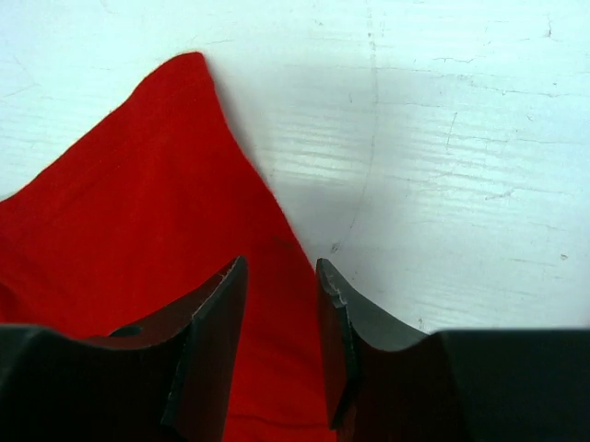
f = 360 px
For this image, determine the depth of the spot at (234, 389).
~18.4 cm
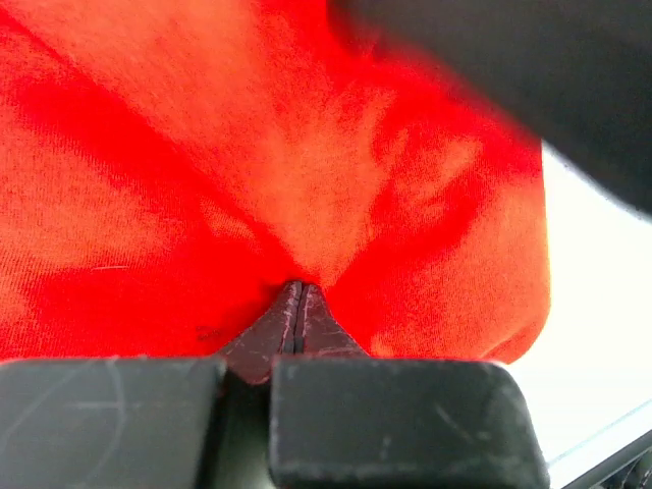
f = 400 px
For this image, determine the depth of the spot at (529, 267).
~16.5 cm
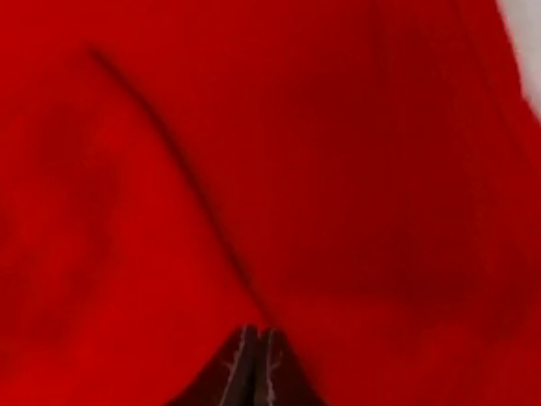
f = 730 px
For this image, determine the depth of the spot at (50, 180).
~17.0 cm
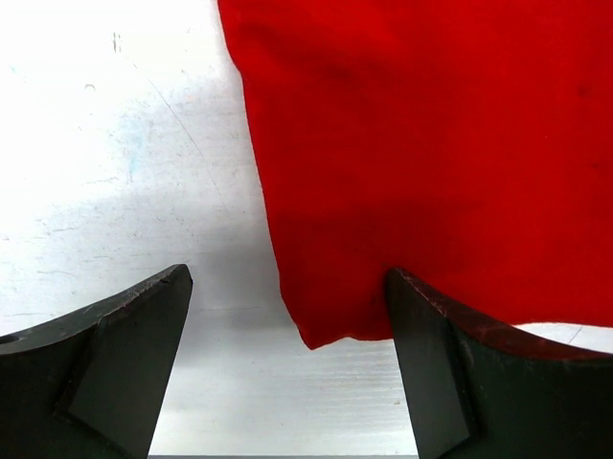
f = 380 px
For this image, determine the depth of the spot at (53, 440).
~7.4 cm
